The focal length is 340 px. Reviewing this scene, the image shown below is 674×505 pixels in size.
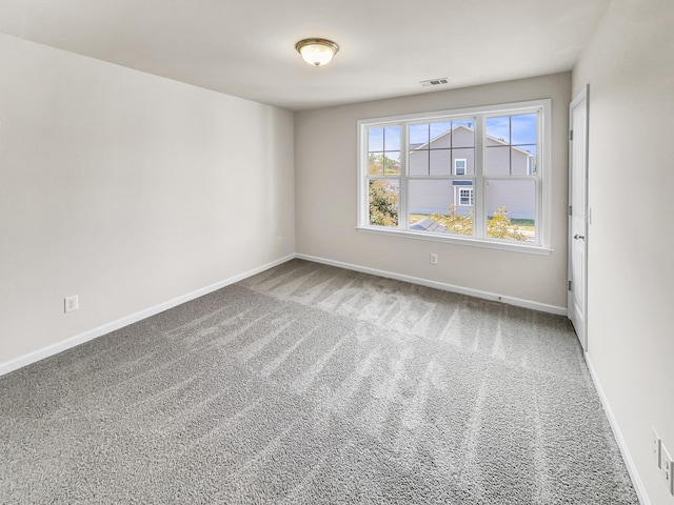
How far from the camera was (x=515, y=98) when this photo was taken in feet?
11.9

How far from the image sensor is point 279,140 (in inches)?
208

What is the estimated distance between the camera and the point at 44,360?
273 centimetres

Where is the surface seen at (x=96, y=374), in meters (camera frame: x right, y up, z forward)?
(-1.79, -0.91, 2.54)

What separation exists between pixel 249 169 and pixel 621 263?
4.22m

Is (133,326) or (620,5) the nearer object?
(620,5)

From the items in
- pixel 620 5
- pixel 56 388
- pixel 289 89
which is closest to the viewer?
pixel 620 5

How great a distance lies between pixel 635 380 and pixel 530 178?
2.60m

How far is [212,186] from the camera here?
4.25m

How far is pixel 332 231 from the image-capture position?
5.40m

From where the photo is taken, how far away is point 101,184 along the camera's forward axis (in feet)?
10.1

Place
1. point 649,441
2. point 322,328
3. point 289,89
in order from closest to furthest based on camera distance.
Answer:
point 649,441 → point 322,328 → point 289,89

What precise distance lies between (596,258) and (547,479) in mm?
1531

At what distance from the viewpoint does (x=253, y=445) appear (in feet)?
6.06

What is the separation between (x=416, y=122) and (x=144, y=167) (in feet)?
10.6

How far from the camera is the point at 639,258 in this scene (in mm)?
1583

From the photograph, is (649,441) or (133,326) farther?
(133,326)

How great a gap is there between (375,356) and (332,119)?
3.68 metres

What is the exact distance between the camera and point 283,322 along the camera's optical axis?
3.42m

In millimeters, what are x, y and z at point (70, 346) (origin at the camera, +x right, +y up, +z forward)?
(-2292, -809, 2930)

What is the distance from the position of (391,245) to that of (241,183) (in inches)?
88.3

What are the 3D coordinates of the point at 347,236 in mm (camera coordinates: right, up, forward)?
(154, 251, 5238)
